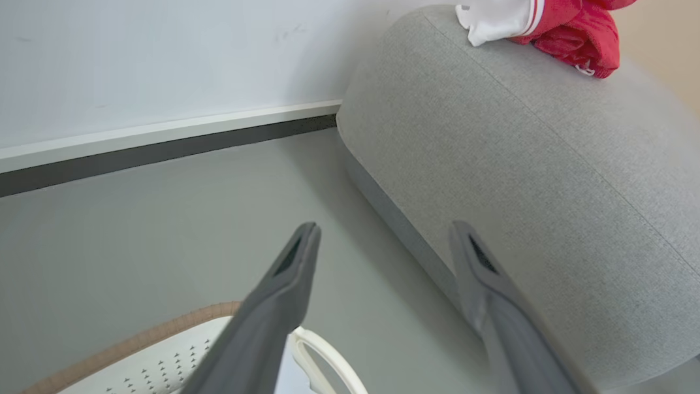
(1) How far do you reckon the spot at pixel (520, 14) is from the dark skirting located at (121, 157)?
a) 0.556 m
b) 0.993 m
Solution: a
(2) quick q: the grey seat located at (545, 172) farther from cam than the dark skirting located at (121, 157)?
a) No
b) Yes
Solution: a
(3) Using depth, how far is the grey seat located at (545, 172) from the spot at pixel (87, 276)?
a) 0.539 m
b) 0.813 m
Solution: a
